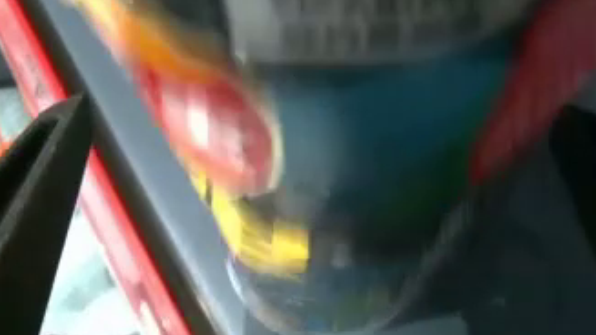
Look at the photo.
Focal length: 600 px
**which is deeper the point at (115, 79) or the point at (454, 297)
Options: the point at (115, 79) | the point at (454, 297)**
the point at (115, 79)

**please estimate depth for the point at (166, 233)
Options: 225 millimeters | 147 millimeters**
225 millimeters

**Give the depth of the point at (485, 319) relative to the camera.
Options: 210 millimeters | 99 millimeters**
210 millimeters

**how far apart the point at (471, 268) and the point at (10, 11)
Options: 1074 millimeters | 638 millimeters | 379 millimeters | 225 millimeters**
225 millimeters

